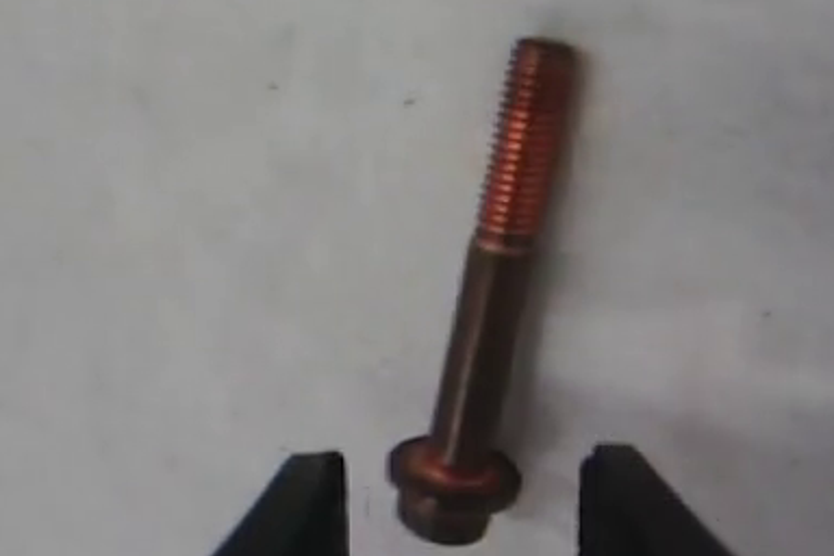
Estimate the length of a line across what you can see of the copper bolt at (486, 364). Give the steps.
Physical size ≈ 7.1 cm
Opposite edges: (434, 542), (578, 57)
Size in pixels = √((578 - 434)² + (542 - 57)²) = 506 px
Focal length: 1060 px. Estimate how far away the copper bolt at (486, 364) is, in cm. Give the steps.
Distance from the camera = focal length · physical size / size in pixels = 1060 · 7.1 / 506 = 14.9 cm
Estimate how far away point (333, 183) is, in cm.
16.0
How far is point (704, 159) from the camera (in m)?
0.14
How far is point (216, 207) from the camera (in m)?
0.17
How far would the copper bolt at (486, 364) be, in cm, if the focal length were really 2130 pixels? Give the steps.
Distance from the camera = focal length · physical size / size in pixels = 2130 · 7.1 / 506 = 29.9 cm
